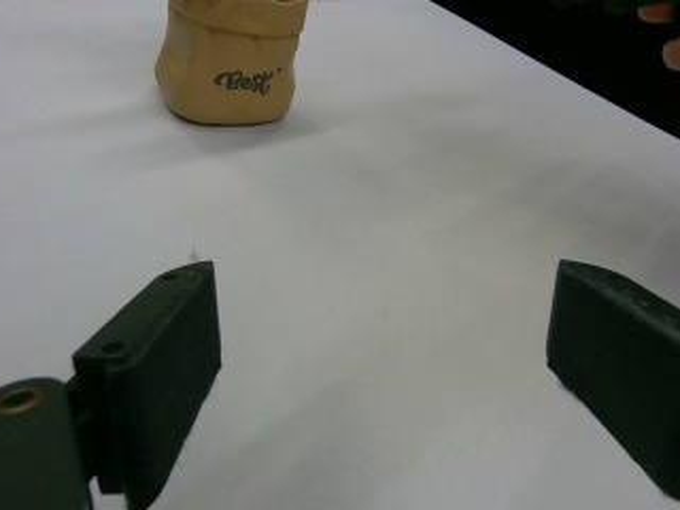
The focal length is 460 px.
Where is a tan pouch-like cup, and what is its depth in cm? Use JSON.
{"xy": [224, 73], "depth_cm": 25.5}
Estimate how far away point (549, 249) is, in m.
0.280
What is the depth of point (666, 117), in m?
0.521
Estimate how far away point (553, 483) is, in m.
0.172
